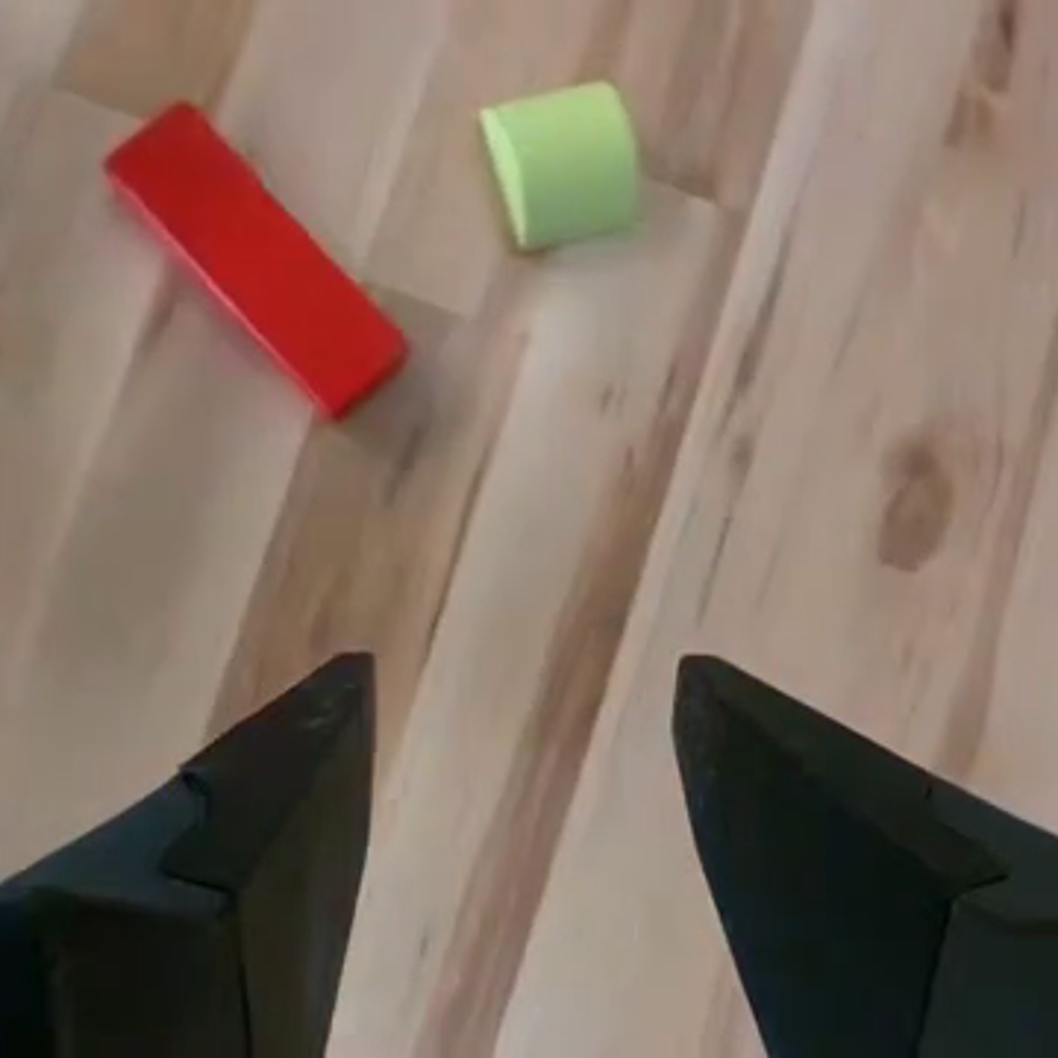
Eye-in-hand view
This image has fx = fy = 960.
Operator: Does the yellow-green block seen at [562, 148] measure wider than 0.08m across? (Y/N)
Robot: N.
